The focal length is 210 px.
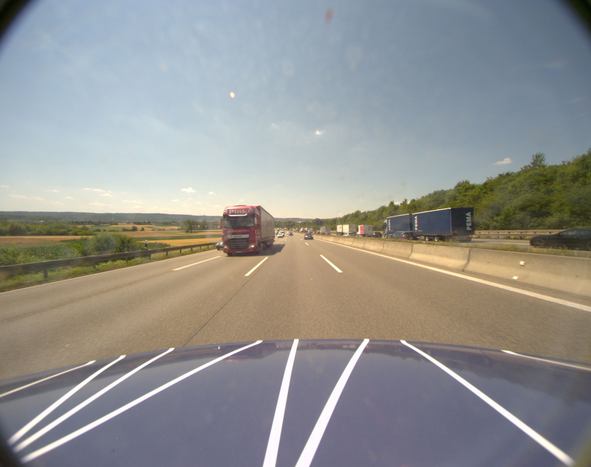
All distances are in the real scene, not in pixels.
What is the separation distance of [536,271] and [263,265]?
971 centimetres

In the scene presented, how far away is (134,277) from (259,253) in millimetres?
9819

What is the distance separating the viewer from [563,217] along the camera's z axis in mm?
28628

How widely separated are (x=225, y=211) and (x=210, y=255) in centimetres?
448

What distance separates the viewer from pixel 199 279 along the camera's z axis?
809cm

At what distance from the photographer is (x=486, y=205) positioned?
3990 centimetres

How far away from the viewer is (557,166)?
35645mm

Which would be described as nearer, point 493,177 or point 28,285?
point 28,285

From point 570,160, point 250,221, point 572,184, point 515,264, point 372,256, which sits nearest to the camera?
point 515,264

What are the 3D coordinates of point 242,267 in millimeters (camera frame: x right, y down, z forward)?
(-2726, 1606, 10512)

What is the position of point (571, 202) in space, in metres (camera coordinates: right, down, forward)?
(36.90, -4.43, 27.91)

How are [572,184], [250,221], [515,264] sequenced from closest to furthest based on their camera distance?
[515,264] < [250,221] < [572,184]

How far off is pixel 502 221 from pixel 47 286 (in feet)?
176

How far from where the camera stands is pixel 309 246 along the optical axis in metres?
23.6

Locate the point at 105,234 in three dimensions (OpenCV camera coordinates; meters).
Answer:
(-14.12, -0.13, 15.30)

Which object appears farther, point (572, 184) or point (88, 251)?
point (572, 184)

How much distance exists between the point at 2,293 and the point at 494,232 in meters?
48.2

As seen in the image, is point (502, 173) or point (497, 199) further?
point (502, 173)

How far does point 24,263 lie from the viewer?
33.5ft

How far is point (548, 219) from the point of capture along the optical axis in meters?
30.1

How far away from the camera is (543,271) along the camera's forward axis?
16.4ft

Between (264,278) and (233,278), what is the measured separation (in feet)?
4.06

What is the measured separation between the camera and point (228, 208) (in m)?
15.7
